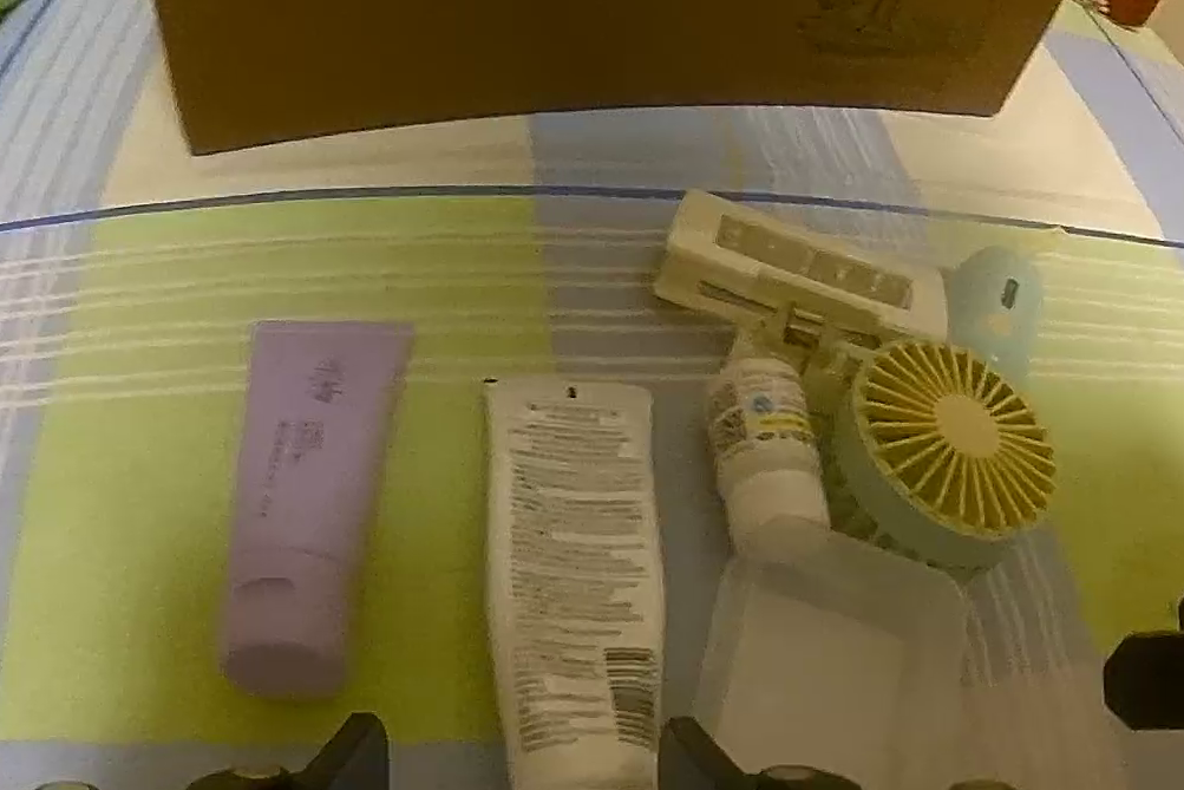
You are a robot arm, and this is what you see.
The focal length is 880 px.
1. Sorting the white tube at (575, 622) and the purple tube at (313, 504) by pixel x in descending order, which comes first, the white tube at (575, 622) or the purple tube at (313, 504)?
the white tube
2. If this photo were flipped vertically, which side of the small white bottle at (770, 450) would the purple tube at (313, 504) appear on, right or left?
left
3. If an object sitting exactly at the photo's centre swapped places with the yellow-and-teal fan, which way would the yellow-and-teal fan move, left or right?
left
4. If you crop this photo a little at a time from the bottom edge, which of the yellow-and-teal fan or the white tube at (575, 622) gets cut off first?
the white tube
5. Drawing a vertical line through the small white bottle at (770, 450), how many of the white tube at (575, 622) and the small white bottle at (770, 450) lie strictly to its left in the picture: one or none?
one
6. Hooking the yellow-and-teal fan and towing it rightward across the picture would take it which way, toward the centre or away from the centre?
away from the centre
